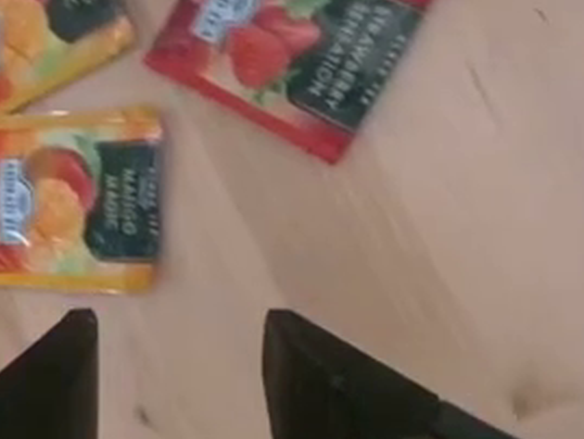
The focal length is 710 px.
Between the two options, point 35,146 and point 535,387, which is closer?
point 535,387

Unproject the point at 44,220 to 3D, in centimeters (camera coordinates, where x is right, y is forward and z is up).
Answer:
(-9.1, 24.8, 0.0)

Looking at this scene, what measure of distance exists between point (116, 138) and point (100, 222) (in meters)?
0.031

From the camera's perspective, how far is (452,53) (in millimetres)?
232

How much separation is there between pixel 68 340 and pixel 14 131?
7.37 inches

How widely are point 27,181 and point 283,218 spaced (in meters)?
0.095

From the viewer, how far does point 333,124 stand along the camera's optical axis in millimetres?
236

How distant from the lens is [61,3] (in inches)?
9.75

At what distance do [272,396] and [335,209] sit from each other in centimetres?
13.8

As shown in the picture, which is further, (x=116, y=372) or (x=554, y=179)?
(x=116, y=372)

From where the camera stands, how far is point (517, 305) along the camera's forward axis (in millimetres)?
230

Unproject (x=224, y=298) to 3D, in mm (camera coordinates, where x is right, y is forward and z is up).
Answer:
(-24, 243, -27)

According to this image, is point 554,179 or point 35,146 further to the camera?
point 35,146

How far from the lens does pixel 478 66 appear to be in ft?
0.760

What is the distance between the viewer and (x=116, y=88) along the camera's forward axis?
248mm

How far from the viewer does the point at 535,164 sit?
22.9 cm

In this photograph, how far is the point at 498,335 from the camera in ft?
0.756

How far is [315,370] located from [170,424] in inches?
6.79

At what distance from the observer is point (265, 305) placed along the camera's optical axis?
0.790 ft

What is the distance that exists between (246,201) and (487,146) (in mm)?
75

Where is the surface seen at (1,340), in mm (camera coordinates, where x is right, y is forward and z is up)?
(-112, 256, -47)
